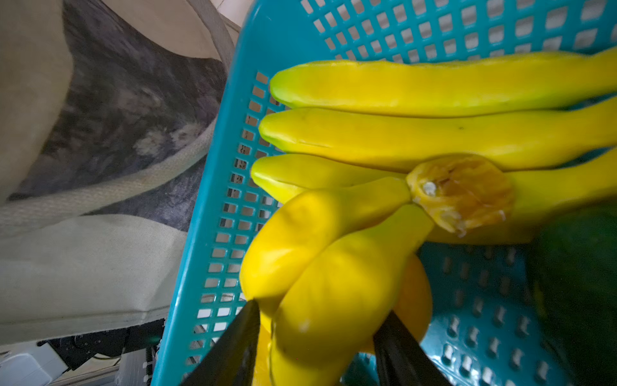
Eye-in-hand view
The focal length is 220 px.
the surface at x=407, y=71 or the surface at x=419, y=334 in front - the surface at x=419, y=334
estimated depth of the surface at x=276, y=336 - 2.7 in
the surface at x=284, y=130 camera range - 5.1 in
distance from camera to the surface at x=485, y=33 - 4.4 in
